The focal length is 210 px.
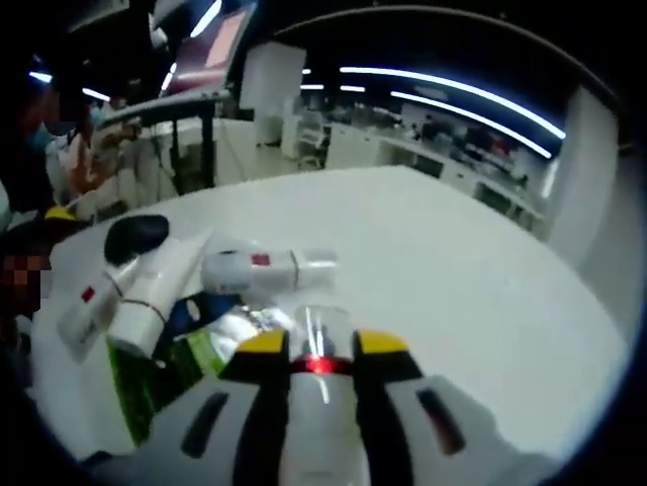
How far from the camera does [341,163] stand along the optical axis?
2804 millimetres

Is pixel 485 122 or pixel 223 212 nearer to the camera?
pixel 223 212

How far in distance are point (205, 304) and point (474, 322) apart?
281 millimetres

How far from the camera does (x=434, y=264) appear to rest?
0.267m

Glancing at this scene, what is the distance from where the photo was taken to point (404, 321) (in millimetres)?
182

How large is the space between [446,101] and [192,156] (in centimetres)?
486.5

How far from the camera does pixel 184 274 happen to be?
0.171 meters

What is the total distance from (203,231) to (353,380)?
25.1 cm

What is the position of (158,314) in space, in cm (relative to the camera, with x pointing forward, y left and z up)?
(11.6, 12.2, -5.5)

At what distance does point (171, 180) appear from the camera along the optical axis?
1.271 metres

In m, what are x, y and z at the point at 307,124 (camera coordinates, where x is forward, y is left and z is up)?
(3.174, 0.234, 1.951)

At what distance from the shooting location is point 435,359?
0.146 meters

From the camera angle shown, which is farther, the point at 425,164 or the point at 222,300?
the point at 425,164

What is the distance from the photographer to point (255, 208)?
32.2cm

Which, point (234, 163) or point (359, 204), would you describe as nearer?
point (359, 204)

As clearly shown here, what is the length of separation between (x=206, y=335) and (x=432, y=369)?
0.186 m

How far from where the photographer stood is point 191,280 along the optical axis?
180 millimetres

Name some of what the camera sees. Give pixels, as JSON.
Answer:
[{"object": "dark cap", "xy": [136, 236]}]
